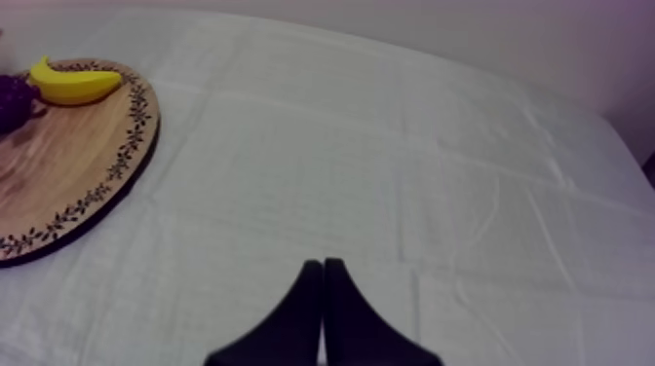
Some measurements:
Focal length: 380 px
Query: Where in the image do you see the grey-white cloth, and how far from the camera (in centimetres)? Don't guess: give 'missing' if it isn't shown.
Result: 389,175, 39 centimeters
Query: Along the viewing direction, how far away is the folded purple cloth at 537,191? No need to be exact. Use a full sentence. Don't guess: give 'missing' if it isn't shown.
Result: missing
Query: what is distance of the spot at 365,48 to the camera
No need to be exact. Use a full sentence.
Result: The camera sees the spot at 365,48 at a depth of 58 centimeters.
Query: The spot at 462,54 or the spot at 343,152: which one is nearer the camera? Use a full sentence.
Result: Of the spot at 462,54 and the spot at 343,152, the lower depth value goes to the spot at 343,152.
